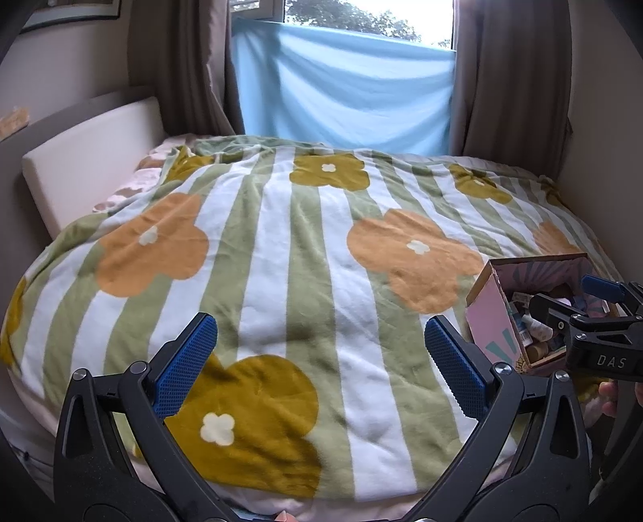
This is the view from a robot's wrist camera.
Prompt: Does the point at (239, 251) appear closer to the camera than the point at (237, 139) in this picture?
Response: yes

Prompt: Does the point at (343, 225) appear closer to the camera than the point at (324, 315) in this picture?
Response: no

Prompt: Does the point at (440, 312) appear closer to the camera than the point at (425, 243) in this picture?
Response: yes

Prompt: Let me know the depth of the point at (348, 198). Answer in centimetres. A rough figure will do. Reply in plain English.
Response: The estimated depth of the point at (348, 198) from the camera is 61 centimetres.

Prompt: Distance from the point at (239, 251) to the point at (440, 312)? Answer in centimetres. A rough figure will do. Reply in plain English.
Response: The estimated distance from the point at (239, 251) to the point at (440, 312) is 37 centimetres.

